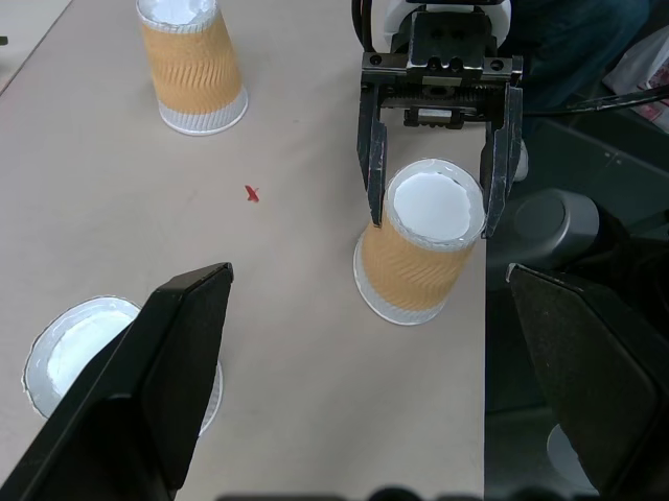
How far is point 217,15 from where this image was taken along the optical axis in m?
0.270

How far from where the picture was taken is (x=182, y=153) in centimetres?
31.6

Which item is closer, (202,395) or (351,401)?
(202,395)

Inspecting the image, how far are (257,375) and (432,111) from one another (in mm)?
182

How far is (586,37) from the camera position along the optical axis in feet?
3.102

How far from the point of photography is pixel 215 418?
23.2cm

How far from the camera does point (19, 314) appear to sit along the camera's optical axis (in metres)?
0.254

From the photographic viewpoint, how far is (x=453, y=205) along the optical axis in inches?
8.22

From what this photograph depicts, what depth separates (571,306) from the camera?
78 millimetres

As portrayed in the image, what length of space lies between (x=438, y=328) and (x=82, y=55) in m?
0.374

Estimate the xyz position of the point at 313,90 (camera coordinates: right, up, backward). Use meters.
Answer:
(-0.018, 0.138, -0.355)

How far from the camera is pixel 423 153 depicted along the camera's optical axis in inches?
12.93

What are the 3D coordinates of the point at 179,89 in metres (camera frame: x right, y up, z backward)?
(-0.110, 0.115, -0.291)

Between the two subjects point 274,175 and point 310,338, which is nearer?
point 310,338

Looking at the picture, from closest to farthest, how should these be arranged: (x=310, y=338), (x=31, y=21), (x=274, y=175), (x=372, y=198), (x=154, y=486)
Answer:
(x=154, y=486) → (x=372, y=198) → (x=310, y=338) → (x=274, y=175) → (x=31, y=21)

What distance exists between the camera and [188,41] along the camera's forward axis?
0.264 meters

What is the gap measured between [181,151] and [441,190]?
0.679 feet

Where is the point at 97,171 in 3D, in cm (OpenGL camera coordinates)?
(-17.5, 5.9, -30.3)

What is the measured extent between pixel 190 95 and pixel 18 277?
16.7 centimetres

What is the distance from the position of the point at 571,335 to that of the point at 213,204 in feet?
0.857

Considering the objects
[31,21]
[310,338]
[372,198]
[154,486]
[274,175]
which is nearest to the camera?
[154,486]

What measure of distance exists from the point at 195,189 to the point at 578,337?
27.7 cm

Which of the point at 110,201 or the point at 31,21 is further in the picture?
the point at 31,21
